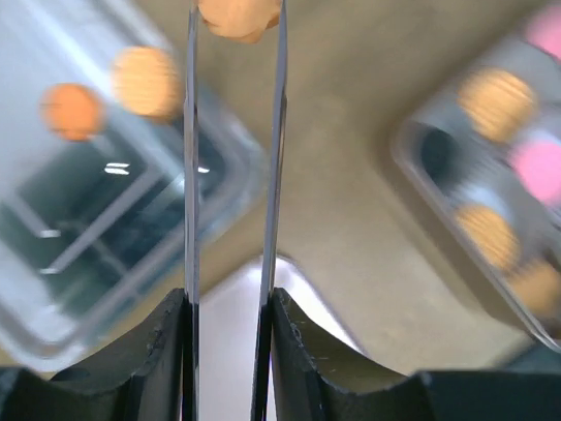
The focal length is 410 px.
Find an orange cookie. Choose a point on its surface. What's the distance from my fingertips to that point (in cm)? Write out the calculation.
Where the fingertips would meet: at (228, 298), depth ≈ 14.9 cm
Orange cookie: at (72, 112), depth ≈ 31.1 cm
Ahead = object depth − fingertip depth = 31.1 − 14.9 = 16.2 cm
Right of the fingertips ≈ -12.3 cm
Down from the fingertips ≈ -12.5 cm
Total distance = √(ahead² + right² + down²) = √(16.2² + (-12.3)² + (-12.5)²) = 23.9 cm
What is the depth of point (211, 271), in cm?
32.7
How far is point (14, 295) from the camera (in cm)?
33.6
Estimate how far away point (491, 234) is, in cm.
29.5
